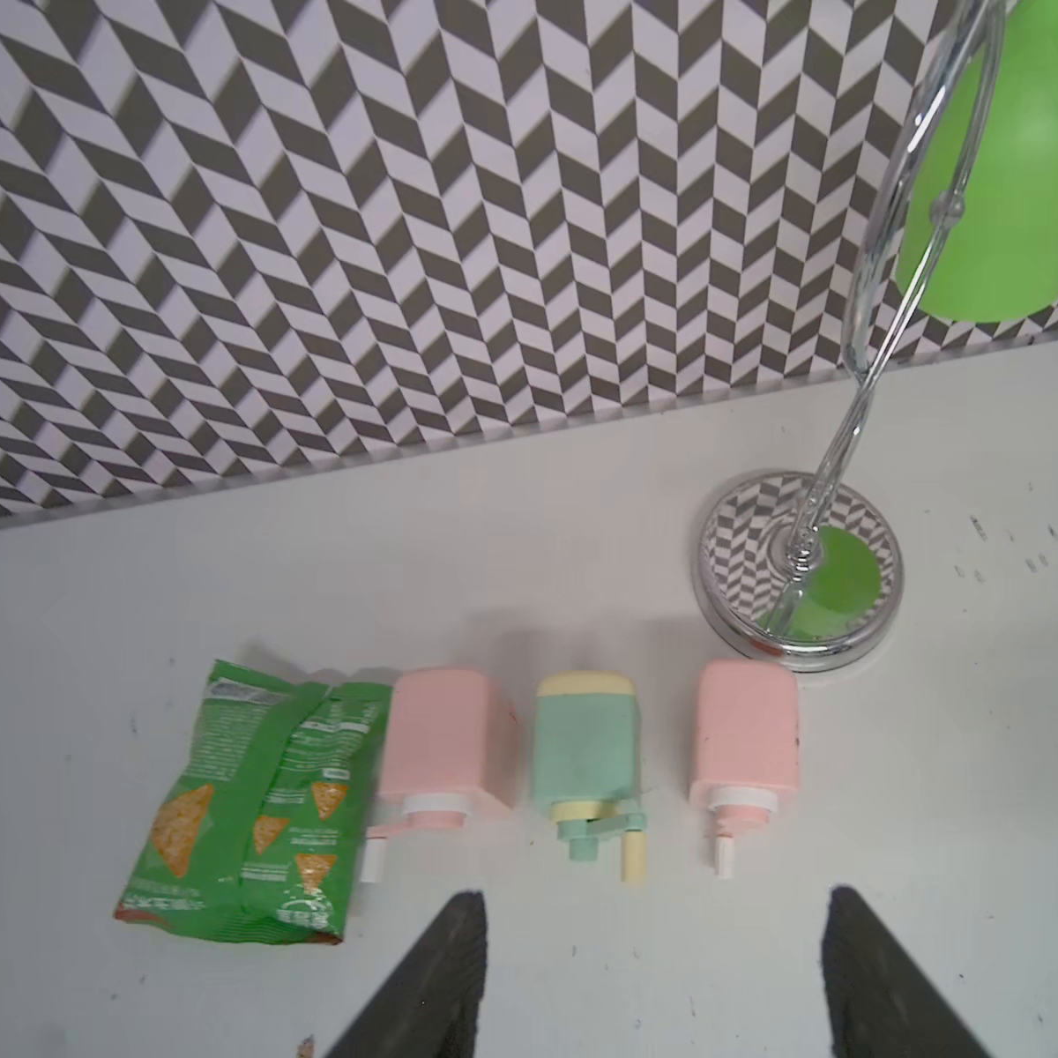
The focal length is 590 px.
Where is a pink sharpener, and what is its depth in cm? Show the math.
Location: (745, 696)
Opposite edges: (695, 769), (799, 769)
Apparent size = 799 - 695 = 104 px
Real size ≈ 5.2 cm
Depth = focal length · real size / apparent size = 590 · 5.2 / 104 = 29.5 cm
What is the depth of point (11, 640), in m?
0.442
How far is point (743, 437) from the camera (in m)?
0.503
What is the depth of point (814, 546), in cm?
41.8
